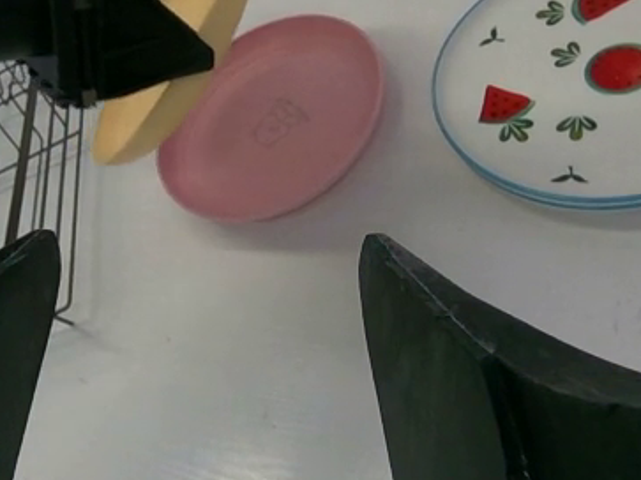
Query: I'm aiming for the pink plate at (x=285, y=117): left or right from here? Tell me briefly.
Result: Confirmed: right.
Query: How far is the pink plate at (x=285, y=117) in front of your fingers, counting only the gripper's forward direction? No need to be exact. Tell me briefly.
Result: About 31 cm along the axis.
